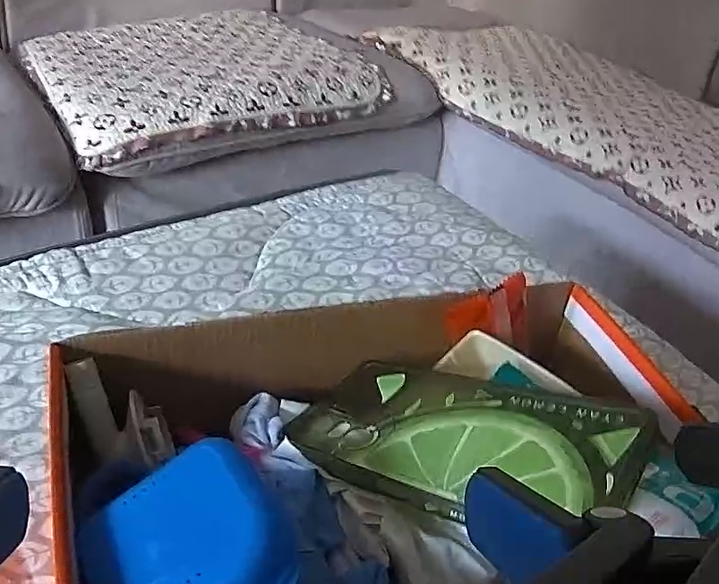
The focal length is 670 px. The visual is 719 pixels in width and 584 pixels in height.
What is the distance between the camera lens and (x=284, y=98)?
2.957ft

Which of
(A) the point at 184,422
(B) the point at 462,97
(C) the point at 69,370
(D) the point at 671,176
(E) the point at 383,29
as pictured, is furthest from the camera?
(E) the point at 383,29

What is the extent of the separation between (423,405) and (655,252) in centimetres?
81.0

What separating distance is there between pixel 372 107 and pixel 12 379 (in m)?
0.78

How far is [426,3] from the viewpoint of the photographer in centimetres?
173.3

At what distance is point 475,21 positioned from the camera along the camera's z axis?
5.054 ft

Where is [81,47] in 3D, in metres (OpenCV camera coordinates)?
(-0.466, -0.429, 1.037)

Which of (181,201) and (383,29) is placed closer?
(181,201)

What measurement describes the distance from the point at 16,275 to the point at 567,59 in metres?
1.24

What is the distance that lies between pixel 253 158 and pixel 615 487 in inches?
31.37

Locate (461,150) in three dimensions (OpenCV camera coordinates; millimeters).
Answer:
(183, -247, 1157)

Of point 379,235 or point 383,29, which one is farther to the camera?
point 383,29

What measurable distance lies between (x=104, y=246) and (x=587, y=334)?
1.010 ft

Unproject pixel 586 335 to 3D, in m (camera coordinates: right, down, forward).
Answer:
(0.114, 0.021, 0.325)

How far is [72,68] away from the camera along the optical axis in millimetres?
923

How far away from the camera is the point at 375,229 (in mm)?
504

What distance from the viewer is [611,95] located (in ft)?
3.73

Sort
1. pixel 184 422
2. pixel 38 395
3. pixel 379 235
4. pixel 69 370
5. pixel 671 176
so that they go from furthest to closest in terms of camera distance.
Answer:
pixel 671 176, pixel 379 235, pixel 38 395, pixel 184 422, pixel 69 370

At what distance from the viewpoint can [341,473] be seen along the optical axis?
219mm

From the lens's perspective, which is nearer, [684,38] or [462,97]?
[462,97]

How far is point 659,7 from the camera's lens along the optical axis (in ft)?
4.46

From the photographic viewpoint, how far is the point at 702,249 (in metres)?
0.86

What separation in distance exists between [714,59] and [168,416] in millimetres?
1478
